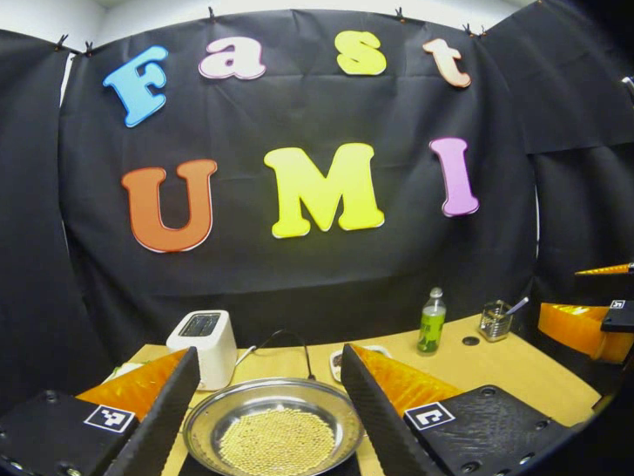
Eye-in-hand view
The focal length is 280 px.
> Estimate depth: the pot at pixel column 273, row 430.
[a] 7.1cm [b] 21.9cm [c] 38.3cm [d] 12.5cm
c
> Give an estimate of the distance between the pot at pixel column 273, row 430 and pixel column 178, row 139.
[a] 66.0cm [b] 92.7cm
b
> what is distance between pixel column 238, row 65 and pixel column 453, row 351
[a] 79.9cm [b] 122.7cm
b
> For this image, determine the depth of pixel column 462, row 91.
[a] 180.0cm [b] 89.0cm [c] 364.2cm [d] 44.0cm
b
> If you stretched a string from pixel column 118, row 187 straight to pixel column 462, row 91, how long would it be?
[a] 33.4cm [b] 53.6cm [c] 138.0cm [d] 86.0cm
c
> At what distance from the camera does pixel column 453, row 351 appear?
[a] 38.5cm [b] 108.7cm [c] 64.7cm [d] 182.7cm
c
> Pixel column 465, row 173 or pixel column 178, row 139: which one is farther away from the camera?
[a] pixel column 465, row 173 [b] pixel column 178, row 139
a
